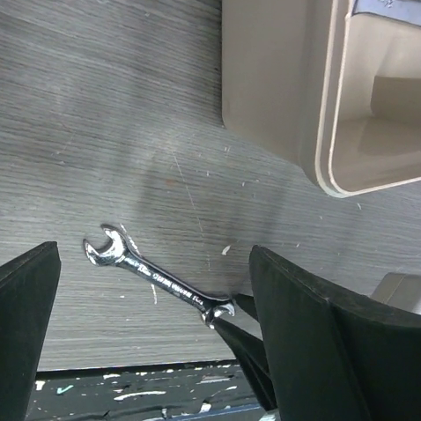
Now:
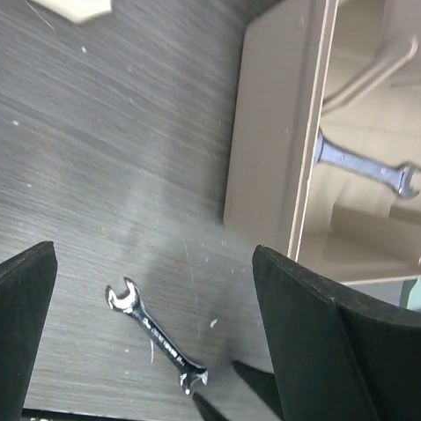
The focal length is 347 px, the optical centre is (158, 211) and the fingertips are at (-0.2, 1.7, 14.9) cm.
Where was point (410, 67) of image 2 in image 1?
out of view
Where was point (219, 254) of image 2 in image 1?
[223, 164]
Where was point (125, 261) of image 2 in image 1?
[99, 190]
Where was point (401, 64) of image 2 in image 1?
out of view
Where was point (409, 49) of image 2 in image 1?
out of view
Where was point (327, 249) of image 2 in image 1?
[366, 139]
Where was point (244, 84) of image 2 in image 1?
out of view
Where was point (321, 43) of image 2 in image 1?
out of view
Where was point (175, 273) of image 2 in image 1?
[168, 197]
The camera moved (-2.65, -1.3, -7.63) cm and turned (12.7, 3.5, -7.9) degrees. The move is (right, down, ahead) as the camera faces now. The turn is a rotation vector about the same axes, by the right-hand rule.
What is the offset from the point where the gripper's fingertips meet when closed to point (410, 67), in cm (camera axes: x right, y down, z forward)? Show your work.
In image 1: out of view, so can't triangulate
Depth: about 18.1 cm
Right of the camera: about 13.4 cm
Down from the camera: about -7.6 cm
From the fingertips = (right, down, depth) - fingertips = (13.4, -7.6, 18.1) - (-0.2, 1.7, 14.9) = (13.6, -9.3, 3.2) cm
If I closed now, would that point be between the fingertips? no
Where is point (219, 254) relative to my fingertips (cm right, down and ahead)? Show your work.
In image 1: (223, 164)
Lens distortion: small
Without the rotation = (223, 164) rotated by (-12.7, -3.5, 7.9) degrees = (202, 249)
Disparity in x = 202 - 219 = -17 px
Pixels from centre = 202 - 158 = 44 px
Depth = (focal length * move right - pixels from centre * move ahead) / disparity = (347 * (-2.65) - 44 * (-7.63)) / (-17) = (-919.55 - (-335.72)) / (-17) = -583.83 / (-17) = 34.3 cm
Right of the camera = (x - centre x) * depth / focal length = (219 - 158) * 34.3 / 347 = 6.0 cm
Down from the camera = (y - centre y) * depth / focal length = (254 - 211) * 34.3 / 347 = 4.3 cm
From the fingertips = (right, down, depth) - fingertips = (6.0, 4.3, 34.3) - (-0.2, 1.7, 14.9) = (6.2, 2.6, 19.4) cm
If I closed now, would that point be between the fingertips? no
